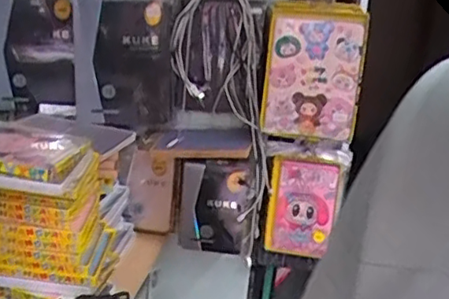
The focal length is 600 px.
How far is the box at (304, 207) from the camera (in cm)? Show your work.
Edges: (310, 157), (297, 255)
True span ≈ 22.8 cm
Span in pixels = √((310 - 297)² + (255 - 157)²) = 99 px
Depth = focal length · true span / span in pixels = 600 · 22.8 / 99 = 138.2 cm
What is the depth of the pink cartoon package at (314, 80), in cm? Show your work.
Edges: (321, 2), (308, 137)
True span ≈ 28.6 cm
Span in pixels = √((321 - 308)² + (137 - 2)²) = 136 px
Depth = focal length · true span / span in pixels = 600 · 28.6 / 136 = 126.2 cm
